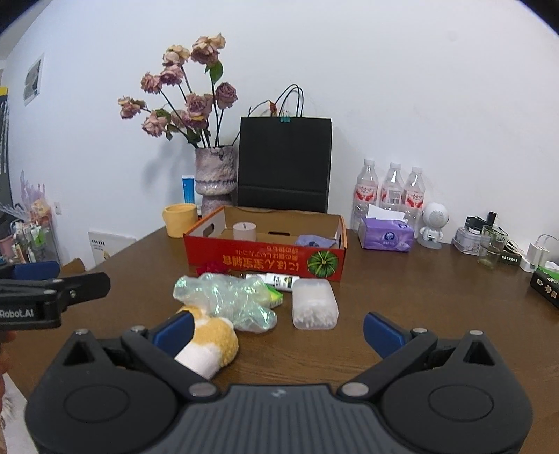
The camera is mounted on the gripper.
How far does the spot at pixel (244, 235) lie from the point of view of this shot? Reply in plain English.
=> 0.604 metres from the camera.
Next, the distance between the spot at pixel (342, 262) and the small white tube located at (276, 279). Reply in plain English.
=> Looks like 0.128 metres.
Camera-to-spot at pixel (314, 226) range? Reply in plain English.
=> It's about 0.688 metres away.
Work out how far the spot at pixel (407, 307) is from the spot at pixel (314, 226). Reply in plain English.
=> The distance is about 0.344 metres.
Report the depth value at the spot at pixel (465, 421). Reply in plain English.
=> The depth is 0.036 metres.
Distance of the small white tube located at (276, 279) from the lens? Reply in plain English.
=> I'd estimate 0.453 metres.
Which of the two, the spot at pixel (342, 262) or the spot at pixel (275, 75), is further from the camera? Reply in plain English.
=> The spot at pixel (275, 75) is further.
